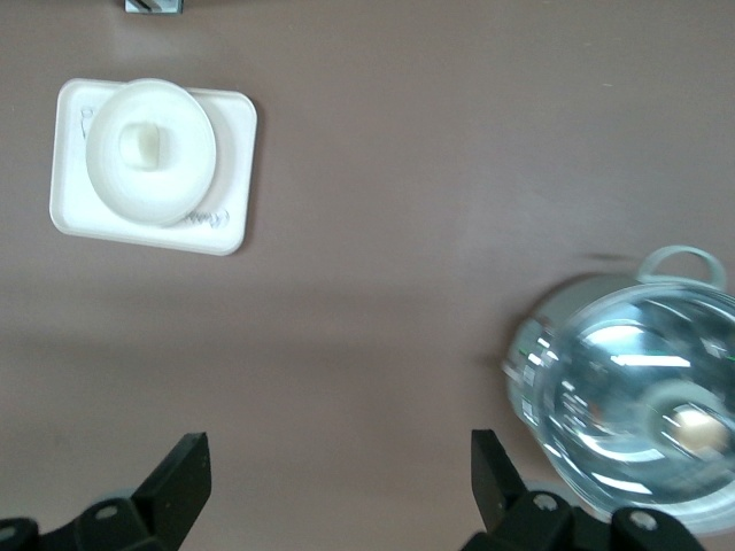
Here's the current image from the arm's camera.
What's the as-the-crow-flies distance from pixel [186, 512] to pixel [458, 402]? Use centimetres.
49.4 centimetres

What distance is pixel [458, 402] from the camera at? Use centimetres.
58.5 centimetres

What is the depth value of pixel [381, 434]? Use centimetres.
60.3 centimetres

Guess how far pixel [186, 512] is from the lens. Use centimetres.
13.0 centimetres

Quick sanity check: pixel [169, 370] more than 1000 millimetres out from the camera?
no

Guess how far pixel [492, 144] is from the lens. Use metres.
0.560 metres

